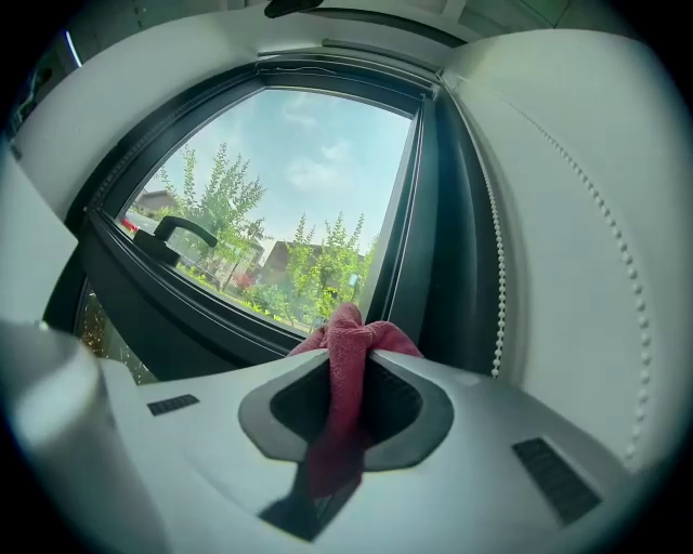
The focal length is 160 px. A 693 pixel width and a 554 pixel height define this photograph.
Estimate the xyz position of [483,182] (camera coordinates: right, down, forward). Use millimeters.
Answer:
(141, -95, 134)

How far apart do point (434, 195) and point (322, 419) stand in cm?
23.3

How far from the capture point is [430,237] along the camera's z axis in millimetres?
150

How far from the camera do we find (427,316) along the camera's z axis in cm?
12.2

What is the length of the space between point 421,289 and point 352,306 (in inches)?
2.42

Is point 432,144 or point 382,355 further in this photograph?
point 432,144

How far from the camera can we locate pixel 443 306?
11.6 cm

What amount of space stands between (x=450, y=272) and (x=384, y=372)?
101 mm

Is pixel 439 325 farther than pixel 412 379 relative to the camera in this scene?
Yes

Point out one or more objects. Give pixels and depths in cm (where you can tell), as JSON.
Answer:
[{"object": "bead cord", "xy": [500, 264]}, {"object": "pink cloth", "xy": [338, 400], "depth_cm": 8.0}]

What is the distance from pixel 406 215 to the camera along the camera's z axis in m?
0.183

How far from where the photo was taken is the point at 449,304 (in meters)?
0.114

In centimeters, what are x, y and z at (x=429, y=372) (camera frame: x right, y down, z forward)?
(3.7, 4.9, 6.7)

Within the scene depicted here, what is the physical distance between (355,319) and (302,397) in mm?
56

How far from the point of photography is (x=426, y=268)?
137mm

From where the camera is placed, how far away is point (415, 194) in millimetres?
171

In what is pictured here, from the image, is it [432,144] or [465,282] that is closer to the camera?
[465,282]

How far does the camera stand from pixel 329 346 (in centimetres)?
9.3
